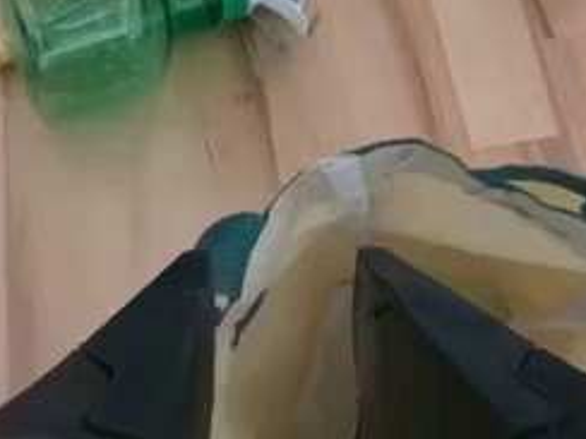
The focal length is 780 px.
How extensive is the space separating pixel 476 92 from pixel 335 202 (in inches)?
7.01

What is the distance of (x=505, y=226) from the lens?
9.33 inches

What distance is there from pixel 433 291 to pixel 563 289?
169 millimetres

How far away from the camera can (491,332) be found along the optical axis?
0.083 m

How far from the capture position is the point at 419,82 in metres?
0.391

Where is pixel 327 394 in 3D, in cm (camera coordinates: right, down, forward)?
(1.4, 7.4, 34.1)

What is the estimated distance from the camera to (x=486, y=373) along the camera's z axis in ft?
0.241

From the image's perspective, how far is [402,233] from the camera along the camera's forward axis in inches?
10.43

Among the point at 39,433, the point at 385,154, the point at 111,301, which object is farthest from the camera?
the point at 111,301

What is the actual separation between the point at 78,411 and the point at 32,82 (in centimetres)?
31.2

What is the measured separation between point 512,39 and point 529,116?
42 mm

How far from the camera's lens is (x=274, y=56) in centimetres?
40.1

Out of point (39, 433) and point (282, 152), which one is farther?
point (282, 152)

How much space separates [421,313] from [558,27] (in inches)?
13.67

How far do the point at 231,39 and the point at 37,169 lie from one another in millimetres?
122

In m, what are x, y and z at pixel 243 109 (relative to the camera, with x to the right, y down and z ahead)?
(-0.026, -0.056, 0.393)

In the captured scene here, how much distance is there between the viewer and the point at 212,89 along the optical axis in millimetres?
398

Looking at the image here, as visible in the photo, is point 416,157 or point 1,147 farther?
point 1,147

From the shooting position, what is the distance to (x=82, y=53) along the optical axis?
34.0 cm

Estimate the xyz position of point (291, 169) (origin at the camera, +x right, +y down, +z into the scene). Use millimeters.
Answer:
(-2, -25, 382)

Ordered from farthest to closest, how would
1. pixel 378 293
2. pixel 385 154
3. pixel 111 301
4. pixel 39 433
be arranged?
pixel 111 301, pixel 385 154, pixel 378 293, pixel 39 433

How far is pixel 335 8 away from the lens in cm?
40.7

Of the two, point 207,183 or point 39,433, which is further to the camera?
point 207,183
